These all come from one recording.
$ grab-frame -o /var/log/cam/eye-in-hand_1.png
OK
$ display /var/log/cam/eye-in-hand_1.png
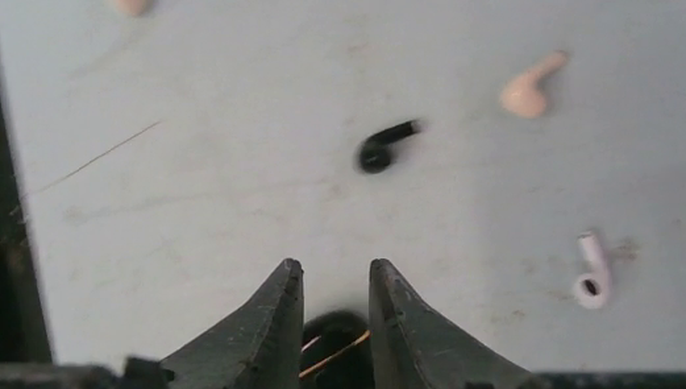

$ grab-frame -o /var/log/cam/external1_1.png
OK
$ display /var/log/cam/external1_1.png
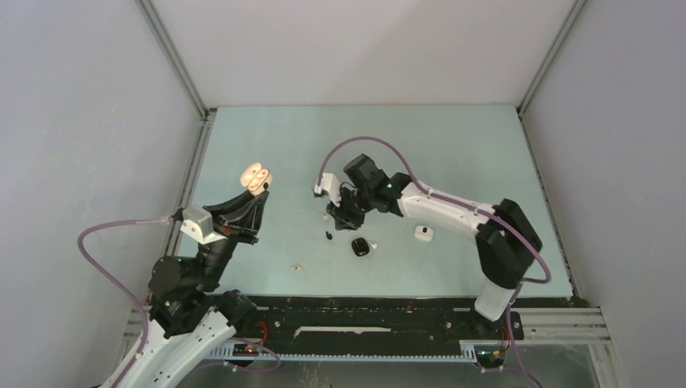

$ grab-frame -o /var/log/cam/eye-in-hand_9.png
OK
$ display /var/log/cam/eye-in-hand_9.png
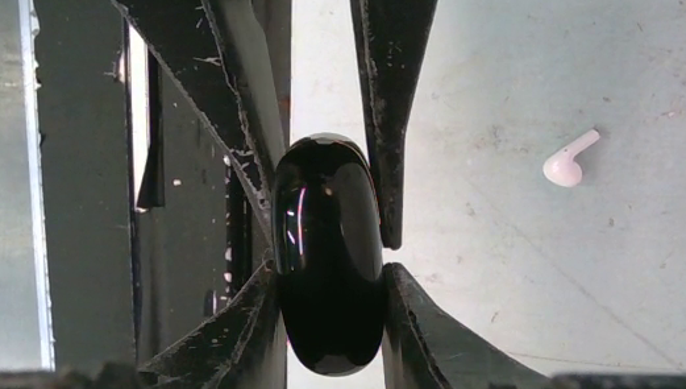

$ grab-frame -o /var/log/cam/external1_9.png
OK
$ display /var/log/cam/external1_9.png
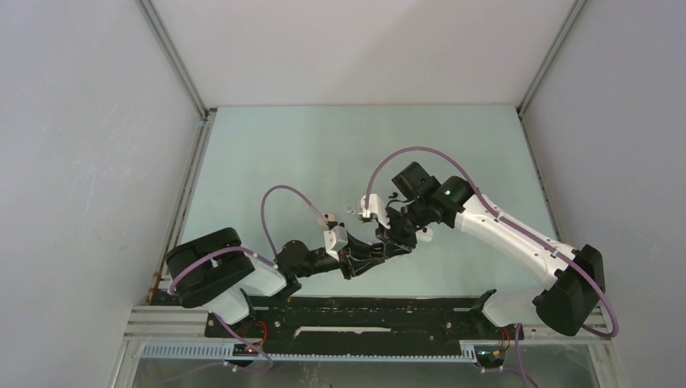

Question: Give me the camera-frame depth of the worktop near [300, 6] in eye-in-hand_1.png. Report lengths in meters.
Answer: 0.246

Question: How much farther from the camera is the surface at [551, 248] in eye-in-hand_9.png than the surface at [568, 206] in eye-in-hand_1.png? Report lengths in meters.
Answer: 0.049

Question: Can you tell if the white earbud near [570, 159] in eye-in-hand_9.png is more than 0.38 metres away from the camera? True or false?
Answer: False

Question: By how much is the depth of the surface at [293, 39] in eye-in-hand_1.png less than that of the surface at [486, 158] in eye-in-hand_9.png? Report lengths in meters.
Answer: 0.042

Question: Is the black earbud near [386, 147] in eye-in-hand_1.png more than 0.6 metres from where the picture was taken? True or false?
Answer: False

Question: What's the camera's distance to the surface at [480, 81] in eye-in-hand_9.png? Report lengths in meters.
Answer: 0.285

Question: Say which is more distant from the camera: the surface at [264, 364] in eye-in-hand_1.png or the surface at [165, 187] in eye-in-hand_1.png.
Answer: surface at [165, 187] in eye-in-hand_1.png

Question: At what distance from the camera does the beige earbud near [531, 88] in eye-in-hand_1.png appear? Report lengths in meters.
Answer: 0.232

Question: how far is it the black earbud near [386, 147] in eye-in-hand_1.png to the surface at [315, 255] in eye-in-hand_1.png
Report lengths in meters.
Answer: 0.057

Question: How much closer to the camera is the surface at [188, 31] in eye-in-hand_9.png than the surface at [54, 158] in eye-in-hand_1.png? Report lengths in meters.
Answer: 0.154

